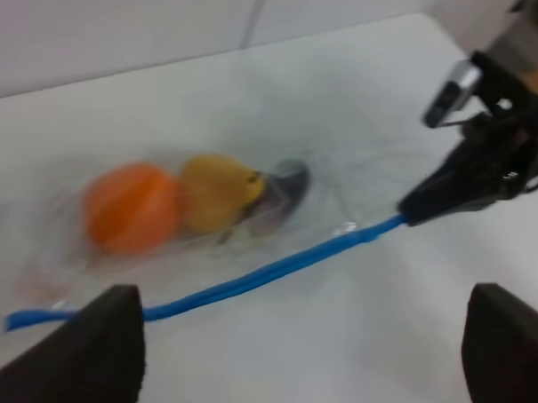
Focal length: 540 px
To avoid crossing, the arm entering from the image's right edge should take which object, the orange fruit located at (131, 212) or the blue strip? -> the orange fruit
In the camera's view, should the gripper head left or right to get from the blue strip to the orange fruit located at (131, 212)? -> right
